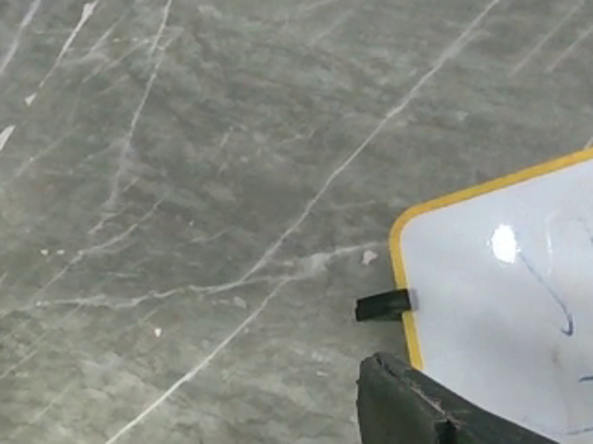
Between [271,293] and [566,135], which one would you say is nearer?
[271,293]

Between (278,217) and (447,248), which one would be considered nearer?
(447,248)

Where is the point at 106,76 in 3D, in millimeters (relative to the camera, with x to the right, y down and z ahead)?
(-135, -103, 513)

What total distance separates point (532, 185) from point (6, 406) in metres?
0.33

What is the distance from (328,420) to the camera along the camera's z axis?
16.91 inches

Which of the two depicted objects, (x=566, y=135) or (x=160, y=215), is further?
(x=566, y=135)

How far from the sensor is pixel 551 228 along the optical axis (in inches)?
15.87

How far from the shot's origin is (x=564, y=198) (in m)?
0.40

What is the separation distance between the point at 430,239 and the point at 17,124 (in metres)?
0.29

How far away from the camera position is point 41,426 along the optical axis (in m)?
0.42

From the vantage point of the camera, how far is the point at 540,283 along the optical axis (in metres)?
0.40

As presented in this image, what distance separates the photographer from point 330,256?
1.543 feet

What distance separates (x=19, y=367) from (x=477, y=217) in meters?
0.28

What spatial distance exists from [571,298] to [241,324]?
0.18 meters

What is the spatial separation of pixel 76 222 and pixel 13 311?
71 millimetres

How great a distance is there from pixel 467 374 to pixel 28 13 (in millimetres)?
396

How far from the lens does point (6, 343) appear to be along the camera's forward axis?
434 millimetres

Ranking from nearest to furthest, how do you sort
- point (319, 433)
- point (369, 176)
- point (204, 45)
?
point (319, 433)
point (369, 176)
point (204, 45)

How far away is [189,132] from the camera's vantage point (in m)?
0.50

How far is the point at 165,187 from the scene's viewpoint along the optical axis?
482 millimetres

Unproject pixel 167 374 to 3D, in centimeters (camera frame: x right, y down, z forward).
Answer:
(-7.8, 9.3, 43.4)

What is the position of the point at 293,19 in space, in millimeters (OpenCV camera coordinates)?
(-4, -145, 539)

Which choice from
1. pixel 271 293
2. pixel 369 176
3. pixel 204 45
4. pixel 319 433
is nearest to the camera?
pixel 319 433
